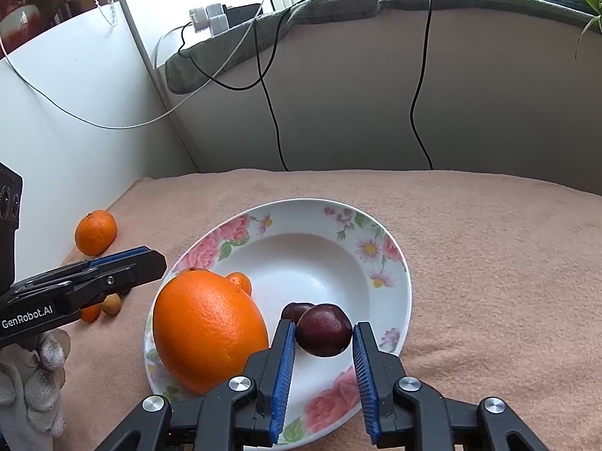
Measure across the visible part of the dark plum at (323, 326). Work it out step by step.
True size ≈ 2.2 cm
Edges: (321, 304), (326, 357)
Apparent size = sqrt((326 - 321)^2 + (357 - 304)^2) = 53 px
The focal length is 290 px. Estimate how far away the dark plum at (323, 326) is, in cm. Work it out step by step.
Distance from the camera = focal length * true size / apparent size = 290 * 2.2 / 53 = 12.0 cm
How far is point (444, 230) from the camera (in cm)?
20.4
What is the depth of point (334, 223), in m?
0.200
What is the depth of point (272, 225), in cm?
22.0
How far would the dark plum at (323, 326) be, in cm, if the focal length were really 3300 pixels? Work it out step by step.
Distance from the camera = focal length * true size / apparent size = 3300 * 2.2 / 53 = 137.0 cm
